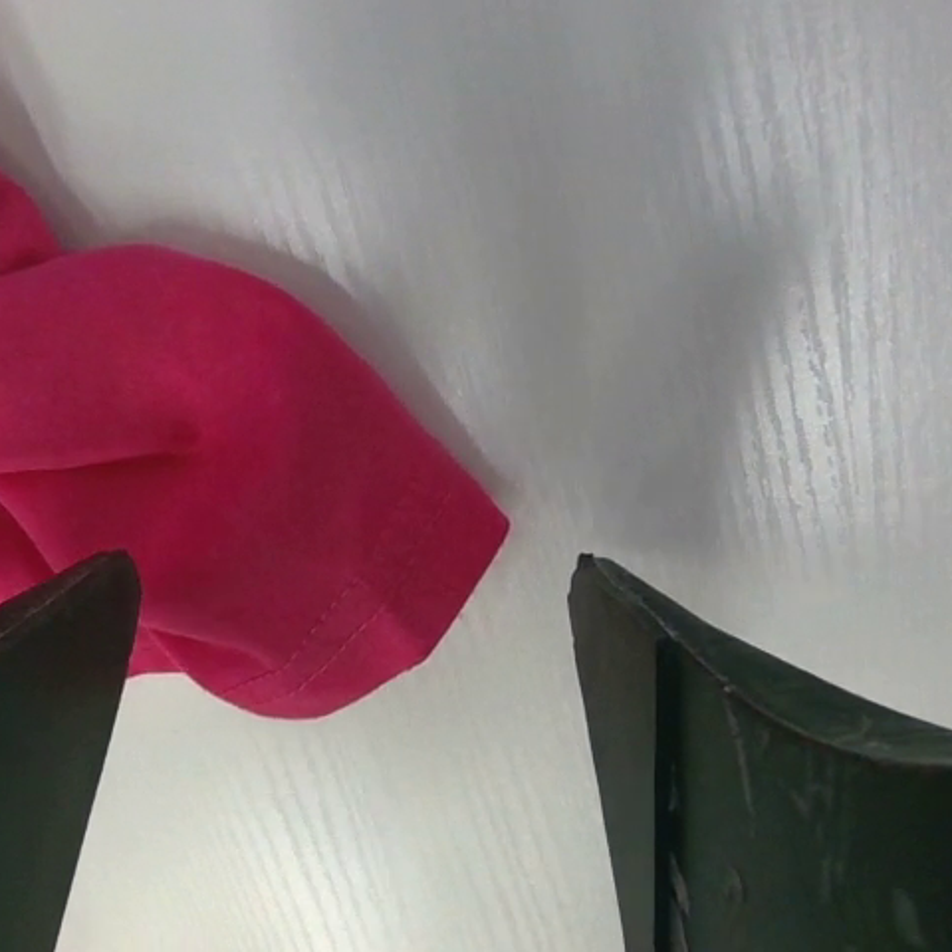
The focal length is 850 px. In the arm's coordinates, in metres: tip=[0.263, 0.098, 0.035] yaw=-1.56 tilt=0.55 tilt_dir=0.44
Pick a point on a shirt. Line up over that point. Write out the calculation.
Shirt: at (300, 536)
Spot straight below the gripper: (354, 557)
Gap right in the image ≈ -0.009 m
Gap up in the image ≈ 0.003 m
Image right, in the arm's axes = (cos(yaw), sin(yaw)) = (cos(-1.56), sin(-1.56)) = (0.011, -1.000)
Image up, in the arm's axes = (-sin(yaw), cos(yaw)) = (1.000, 0.011)
Move = gap right × image right + gap up × image up = -0.009 × (0.011, -1.000) + 0.003 × (1.000, 0.011) = (0.003, 0.009) m
Goal = tip + move = (0.263, 0.098) + (0.003, 0.009) = (0.266, 0.107) m
Distance to move = √(0.003² + 0.009²) = 0.009 m
Lined up to begin with (within 0.02 m)? 0.009 < 0.02, so yes
